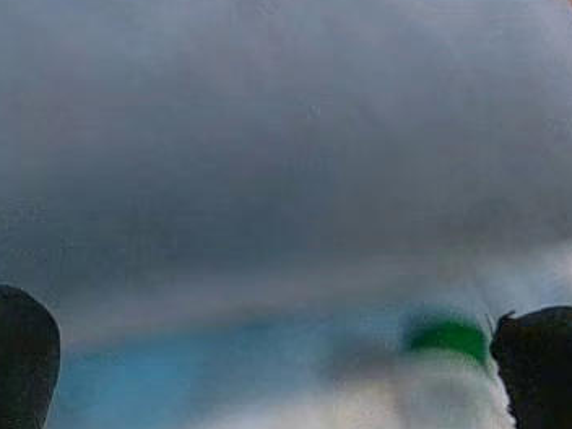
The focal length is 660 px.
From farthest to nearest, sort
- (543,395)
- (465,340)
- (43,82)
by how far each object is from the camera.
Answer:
(465,340) → (43,82) → (543,395)

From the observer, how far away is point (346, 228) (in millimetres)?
167

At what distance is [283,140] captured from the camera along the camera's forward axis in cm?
15.1

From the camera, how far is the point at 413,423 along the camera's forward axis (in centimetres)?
24.0

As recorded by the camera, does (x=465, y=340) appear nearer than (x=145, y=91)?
No

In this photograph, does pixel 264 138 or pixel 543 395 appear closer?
pixel 543 395

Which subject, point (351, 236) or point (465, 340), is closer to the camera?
point (351, 236)

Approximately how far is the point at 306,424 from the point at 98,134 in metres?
0.145

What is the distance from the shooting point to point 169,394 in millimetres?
235

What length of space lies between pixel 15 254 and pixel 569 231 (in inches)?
6.17

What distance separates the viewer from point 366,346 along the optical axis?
0.258 m

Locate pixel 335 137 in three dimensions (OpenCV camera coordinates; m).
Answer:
(0.011, -0.018, 0.157)

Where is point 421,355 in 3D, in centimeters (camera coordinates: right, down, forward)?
(5.3, 5.5, 25.8)

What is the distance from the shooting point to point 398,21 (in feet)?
0.558

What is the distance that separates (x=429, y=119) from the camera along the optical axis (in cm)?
17.0

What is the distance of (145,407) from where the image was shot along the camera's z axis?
23.0 cm

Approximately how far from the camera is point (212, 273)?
0.159 meters

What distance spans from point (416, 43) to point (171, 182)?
0.073 meters

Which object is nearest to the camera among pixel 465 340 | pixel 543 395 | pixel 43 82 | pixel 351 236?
pixel 543 395

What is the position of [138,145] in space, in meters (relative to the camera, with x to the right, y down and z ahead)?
(-0.031, -0.014, 0.137)

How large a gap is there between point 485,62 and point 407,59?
25mm

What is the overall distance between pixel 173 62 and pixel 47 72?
26mm

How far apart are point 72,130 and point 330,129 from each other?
0.193 ft
